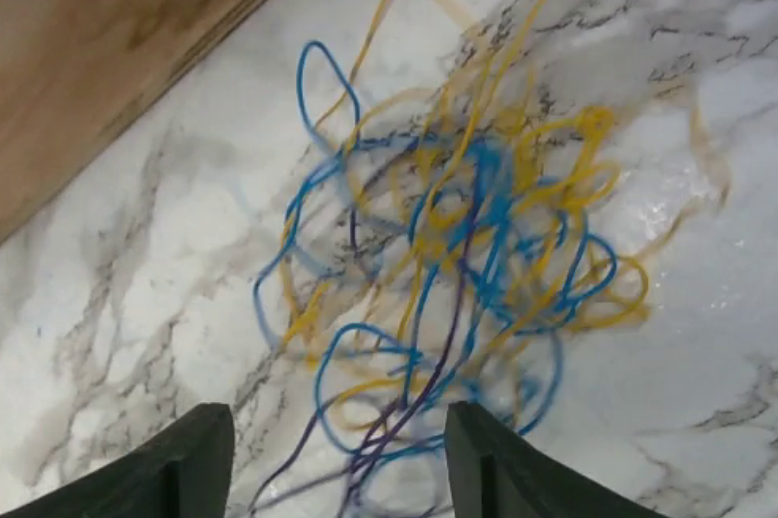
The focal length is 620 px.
**Question:** The wooden board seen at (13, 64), left or right of the fingertips, and how much?
**Answer:** left by 159 mm

**Question:** How far does the hand have to reach forward to get level with the wooden board?
**Answer:** ~209 mm

